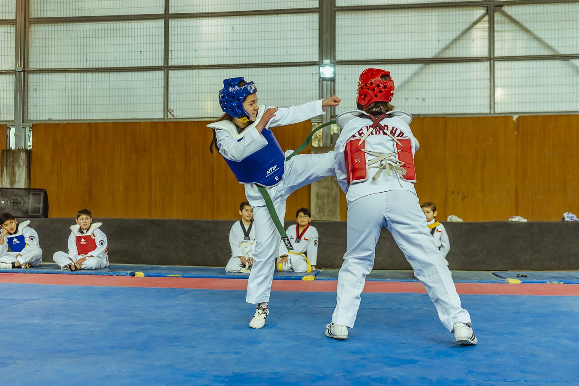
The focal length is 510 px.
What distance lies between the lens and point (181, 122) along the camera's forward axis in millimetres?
9547

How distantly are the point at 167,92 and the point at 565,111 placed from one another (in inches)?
287

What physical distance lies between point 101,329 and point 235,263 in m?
3.93

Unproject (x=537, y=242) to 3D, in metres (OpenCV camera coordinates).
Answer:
(3.84, 0.77, 7.93)

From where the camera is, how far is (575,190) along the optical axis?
8.72 meters

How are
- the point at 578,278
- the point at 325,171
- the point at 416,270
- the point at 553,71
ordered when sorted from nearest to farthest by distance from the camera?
1. the point at 416,270
2. the point at 325,171
3. the point at 578,278
4. the point at 553,71

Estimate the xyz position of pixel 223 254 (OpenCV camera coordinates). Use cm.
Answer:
(-108, 101, 838)

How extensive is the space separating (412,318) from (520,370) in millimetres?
1398

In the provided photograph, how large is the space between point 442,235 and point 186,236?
4113 mm

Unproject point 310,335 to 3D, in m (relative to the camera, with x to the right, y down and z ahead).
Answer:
(0.14, 0.95, 3.39)

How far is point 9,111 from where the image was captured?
10.3 m

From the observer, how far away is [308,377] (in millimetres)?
2508

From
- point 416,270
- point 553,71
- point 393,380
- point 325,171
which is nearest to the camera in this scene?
point 393,380

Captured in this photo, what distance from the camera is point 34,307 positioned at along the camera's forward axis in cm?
441

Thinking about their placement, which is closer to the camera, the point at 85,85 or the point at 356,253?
the point at 356,253

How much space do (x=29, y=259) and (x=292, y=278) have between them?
4.25 meters

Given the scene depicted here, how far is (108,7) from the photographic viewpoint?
10055 millimetres

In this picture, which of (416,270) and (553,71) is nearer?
(416,270)

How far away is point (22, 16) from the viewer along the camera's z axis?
10203 millimetres

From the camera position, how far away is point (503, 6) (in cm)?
916

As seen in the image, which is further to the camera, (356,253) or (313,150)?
(313,150)

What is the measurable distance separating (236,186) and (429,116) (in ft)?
12.2

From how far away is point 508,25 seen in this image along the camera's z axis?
30.1 feet
